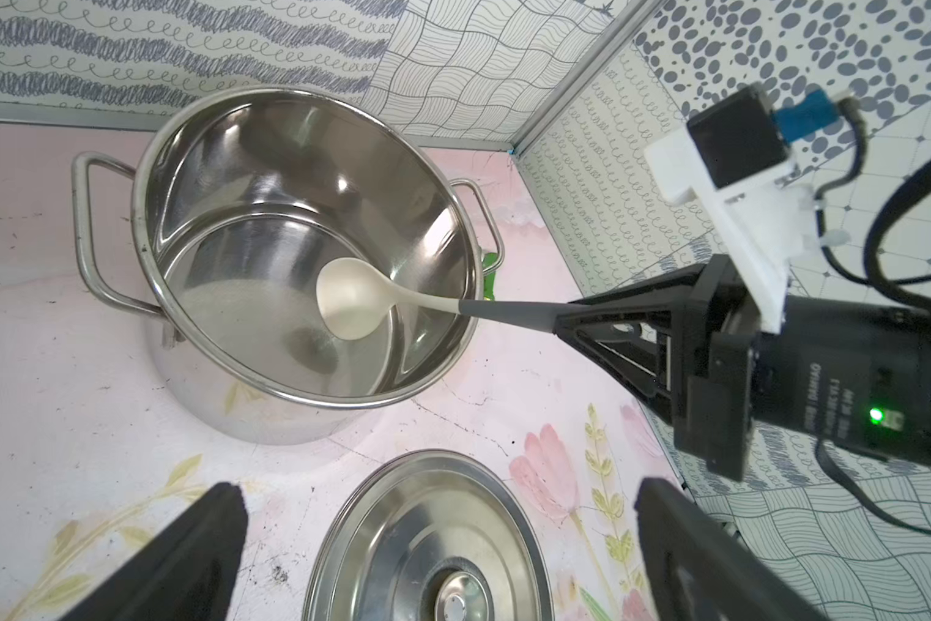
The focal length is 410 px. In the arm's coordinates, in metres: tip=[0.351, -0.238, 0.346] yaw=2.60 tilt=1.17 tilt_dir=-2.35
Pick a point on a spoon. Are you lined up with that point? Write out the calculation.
Spoon: pixel (352, 297)
Going straight down, the gripper lands at: (242, 571)
Offset right in the picture ≈ 0.035 m
Offset up in the picture ≈ 0.204 m
Picture right, in the arm's axes = (cos(yaw), sin(yaw)) = (cos(2.60), sin(2.60)) = (-0.857, 0.516)
Picture up, in the arm's axes = (-sin(yaw), cos(yaw)) = (-0.516, -0.857)
Move = offset right × picture right + offset up × picture up = 0.035 × (-0.857, 0.516) + 0.204 × (-0.516, -0.857) = (-0.135, -0.157) m
Goal = tip + move = (0.351, -0.238) + (-0.135, -0.157) = (0.216, -0.395) m
Length of the move = √((-0.135)² + (-0.157)²) = 0.207 m
Lined up (within 0.02 m)? 0.207 ≥ 0.02, so no
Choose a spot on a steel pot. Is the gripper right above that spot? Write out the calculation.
Steel pot: pixel (242, 169)
Going straight down, the gripper lands at: (242, 571)
Offset right in the picture ≈ -0.092 m
Offset up in the picture ≈ 0.294 m
Picture right, in the arm's axes = (cos(yaw), sin(yaw)) = (cos(2.60), sin(2.60)) = (-0.857, 0.516)
Picture up, in the arm's axes = (-sin(yaw), cos(yaw)) = (-0.516, -0.857)
Move = offset right × picture right + offset up × picture up = -0.092 × (-0.857, 0.516) + 0.294 × (-0.516, -0.857) = (-0.073, -0.299) m
Goal = tip + move = (0.351, -0.238) + (-0.073, -0.299) = (0.278, -0.537) m
Length of the move = √((-0.073)² + (-0.299)²) = 0.308 m
Lined up (within 0.02 m)? 0.308 ≥ 0.02, so no
